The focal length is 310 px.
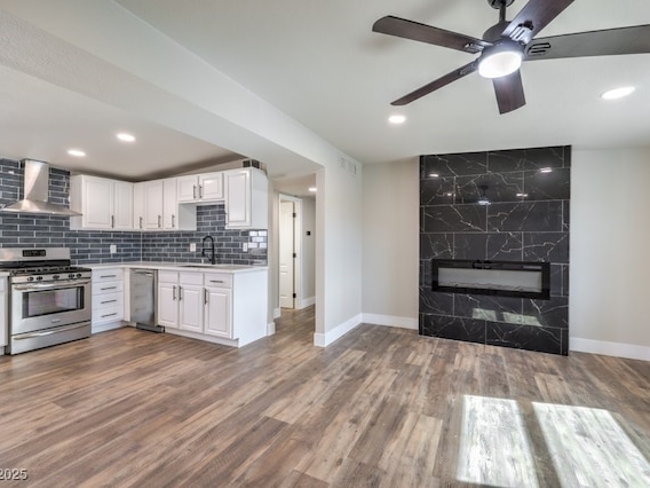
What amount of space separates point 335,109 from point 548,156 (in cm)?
270

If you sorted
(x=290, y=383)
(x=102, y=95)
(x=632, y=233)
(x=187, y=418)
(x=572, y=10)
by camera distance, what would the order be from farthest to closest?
(x=632, y=233)
(x=290, y=383)
(x=187, y=418)
(x=102, y=95)
(x=572, y=10)

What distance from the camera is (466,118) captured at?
2.83 metres

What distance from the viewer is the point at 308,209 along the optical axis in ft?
20.4

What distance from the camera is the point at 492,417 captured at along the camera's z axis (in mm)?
2251

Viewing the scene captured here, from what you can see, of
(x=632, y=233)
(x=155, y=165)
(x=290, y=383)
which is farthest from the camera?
(x=155, y=165)

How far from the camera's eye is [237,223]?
403cm

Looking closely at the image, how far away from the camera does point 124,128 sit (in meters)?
2.98

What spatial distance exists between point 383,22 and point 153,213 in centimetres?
453

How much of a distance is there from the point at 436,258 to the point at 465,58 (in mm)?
2670

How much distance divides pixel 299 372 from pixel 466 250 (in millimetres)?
2598

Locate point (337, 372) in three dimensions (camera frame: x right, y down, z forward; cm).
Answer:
(12, 126, 302)

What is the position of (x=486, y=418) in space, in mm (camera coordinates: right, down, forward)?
(1185, 1276, 2236)

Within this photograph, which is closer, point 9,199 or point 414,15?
point 414,15

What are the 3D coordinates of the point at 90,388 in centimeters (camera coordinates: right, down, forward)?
(-202, 125, 268)

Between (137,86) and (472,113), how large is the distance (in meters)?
2.57

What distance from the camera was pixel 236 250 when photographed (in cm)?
451

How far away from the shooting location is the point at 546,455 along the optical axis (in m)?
1.86

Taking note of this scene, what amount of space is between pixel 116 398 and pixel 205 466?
4.15 feet

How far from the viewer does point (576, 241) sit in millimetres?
3700

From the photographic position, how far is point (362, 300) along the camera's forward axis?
190 inches

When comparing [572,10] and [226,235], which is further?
[226,235]

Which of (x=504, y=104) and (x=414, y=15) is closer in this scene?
(x=414, y=15)
